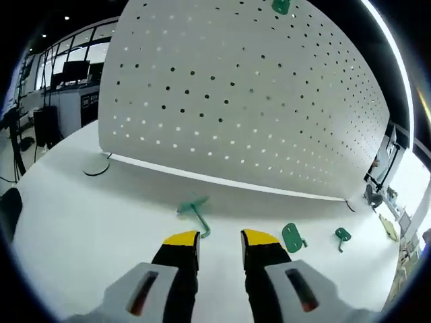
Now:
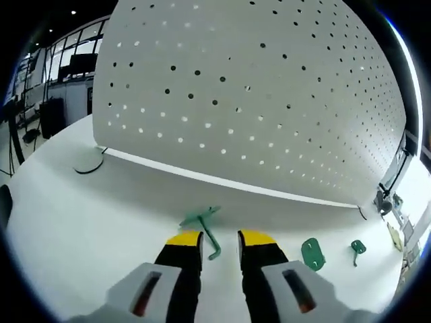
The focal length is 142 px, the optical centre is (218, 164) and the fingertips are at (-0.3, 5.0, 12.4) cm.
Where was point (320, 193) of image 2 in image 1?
[307, 188]
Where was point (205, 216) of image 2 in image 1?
[198, 204]
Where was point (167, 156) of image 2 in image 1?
[165, 159]
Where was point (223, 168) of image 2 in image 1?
[212, 168]
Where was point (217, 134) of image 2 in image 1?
[206, 140]
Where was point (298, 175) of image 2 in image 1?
[287, 173]
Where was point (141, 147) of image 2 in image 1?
[142, 152]
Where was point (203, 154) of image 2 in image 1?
[194, 157]
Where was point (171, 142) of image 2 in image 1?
[167, 147]
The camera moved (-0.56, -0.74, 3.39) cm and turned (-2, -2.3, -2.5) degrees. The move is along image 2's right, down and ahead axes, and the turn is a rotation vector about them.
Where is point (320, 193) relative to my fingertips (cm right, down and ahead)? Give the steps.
Same point in image 1: (307, 188)
Lens distortion: too large to triangulate
Depth by eye ≈ 21.4 cm
Right of the camera ≈ 19.3 cm
Down from the camera ≈ 5.5 cm
From the fingertips = (right, down, depth) - fingertips = (19.3, 5.5, 21.4) - (-0.3, 5.0, 12.4) = (19.6, 0.5, 9.0) cm
If I closed now, would that point be between the fingertips? no
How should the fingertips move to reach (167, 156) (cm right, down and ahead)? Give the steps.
Same point in image 1: (165, 159)
Lens distortion: small
Corrected for the turn = (165, 159) rotated by (2, 2.3, 2.5) degrees = (172, 152)
Shift in x = 172 - 167 = 5 px, too small to triangulate
Depth by eye ≈ 17.0 cm
Right of the camera ≈ -6.3 cm
Down from the camera ≈ -1.0 cm
From the fingertips = (right, down, depth) - fingertips = (-6.3, -1.0, 17.0) - (-0.3, 5.0, 12.4) = (-6.0, -6.0, 4.6) cm
If I closed now, would that point be between the fingertips? no
